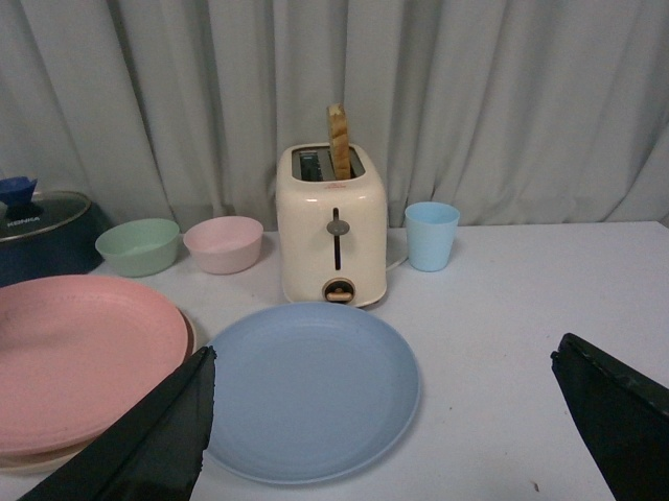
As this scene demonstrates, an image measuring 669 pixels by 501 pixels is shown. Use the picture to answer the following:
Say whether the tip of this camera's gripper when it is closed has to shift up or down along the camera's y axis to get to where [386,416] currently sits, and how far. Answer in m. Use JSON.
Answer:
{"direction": "down", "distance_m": 0.128}

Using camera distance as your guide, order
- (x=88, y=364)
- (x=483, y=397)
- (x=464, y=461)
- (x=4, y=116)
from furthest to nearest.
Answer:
(x=4, y=116) > (x=88, y=364) > (x=483, y=397) > (x=464, y=461)

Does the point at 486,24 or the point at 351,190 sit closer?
the point at 351,190

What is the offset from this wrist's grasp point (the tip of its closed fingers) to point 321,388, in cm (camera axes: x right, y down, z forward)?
(-2.2, 11.3, 32.2)

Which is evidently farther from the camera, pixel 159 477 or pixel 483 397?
pixel 483 397

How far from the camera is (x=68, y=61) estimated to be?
1.765ft

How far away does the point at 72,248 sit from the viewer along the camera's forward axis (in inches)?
23.32

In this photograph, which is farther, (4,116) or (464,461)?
(4,116)

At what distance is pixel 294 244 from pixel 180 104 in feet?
0.927

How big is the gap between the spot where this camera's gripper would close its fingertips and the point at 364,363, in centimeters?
36.5

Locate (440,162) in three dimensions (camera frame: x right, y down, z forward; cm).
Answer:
(16.7, -14.8, 65.7)

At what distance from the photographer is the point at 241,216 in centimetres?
68.1

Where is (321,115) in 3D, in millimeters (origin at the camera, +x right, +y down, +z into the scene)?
(-20, -205, 607)

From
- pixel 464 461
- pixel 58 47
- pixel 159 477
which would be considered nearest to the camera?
pixel 159 477

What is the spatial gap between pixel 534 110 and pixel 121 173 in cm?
62.9

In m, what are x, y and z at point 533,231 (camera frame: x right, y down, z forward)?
(0.346, -0.043, 0.724)

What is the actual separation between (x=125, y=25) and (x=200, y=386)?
60.0cm

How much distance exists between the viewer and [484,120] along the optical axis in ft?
2.041

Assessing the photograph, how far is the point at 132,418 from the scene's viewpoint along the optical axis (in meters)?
0.075

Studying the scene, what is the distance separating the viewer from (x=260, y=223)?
2.302 ft

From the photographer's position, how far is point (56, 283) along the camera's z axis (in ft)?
1.689

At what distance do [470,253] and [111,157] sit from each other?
1.867ft

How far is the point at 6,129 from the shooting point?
0.601 m

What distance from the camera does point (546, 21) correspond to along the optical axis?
554mm

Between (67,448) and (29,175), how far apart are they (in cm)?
48.4

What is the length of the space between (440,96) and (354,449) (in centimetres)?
47.8

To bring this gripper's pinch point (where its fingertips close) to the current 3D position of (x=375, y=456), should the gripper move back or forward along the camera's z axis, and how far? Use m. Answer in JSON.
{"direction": "forward", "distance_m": 0.238}
